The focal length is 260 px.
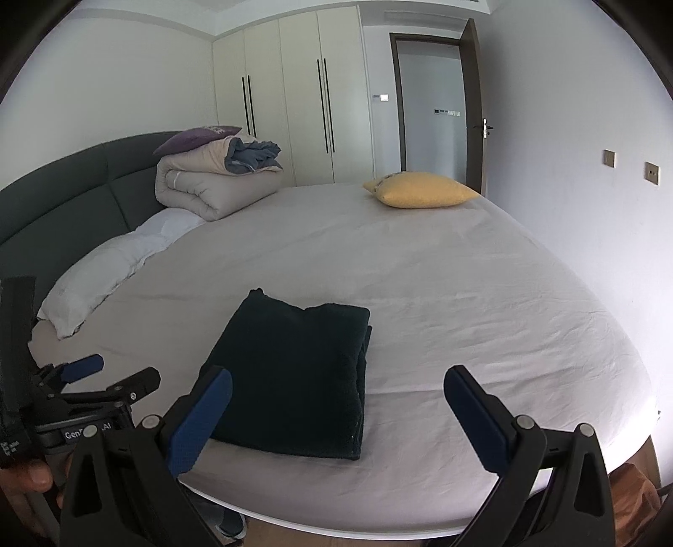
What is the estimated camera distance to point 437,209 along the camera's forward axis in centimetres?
103.0

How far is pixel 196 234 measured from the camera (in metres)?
1.08

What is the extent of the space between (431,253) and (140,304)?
87.2cm

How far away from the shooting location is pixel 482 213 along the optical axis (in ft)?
3.17

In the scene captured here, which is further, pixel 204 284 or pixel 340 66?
pixel 340 66

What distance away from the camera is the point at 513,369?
0.33m

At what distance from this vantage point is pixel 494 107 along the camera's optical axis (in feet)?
5.15

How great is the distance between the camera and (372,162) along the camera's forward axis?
2349 mm

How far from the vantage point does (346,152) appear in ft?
7.37

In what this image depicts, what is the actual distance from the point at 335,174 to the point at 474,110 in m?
1.58

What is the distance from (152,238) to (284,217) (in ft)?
2.19

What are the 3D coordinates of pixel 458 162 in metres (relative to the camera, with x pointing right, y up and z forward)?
(1.496, 1.558, 2.648)

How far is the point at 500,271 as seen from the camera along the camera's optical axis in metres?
0.58

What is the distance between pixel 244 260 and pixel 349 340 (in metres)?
0.54

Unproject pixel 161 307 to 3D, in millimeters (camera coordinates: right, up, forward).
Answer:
(-479, -50, 594)

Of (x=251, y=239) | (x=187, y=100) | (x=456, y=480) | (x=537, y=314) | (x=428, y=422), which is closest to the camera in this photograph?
(x=456, y=480)

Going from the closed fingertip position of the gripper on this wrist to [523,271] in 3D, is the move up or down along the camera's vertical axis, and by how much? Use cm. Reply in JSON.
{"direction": "up", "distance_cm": 8.5}

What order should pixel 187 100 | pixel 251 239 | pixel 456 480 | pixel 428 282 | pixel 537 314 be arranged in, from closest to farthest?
pixel 456 480, pixel 537 314, pixel 428 282, pixel 251 239, pixel 187 100

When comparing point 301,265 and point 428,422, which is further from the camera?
point 301,265

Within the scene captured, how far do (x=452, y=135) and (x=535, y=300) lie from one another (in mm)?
3213

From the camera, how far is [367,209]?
1.08 m

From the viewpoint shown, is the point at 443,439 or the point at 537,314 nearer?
the point at 443,439

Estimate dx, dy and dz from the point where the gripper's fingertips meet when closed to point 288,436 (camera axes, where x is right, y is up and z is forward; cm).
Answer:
(-5.4, -12.6, 12.2)

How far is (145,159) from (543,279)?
6.583 feet

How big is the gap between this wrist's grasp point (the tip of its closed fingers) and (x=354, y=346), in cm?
23.4

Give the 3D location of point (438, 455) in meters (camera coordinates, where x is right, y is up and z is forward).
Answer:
(0.120, -0.194, 0.241)

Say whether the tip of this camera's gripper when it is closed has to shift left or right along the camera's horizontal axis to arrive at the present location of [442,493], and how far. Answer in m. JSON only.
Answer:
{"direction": "right", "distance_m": 0.116}
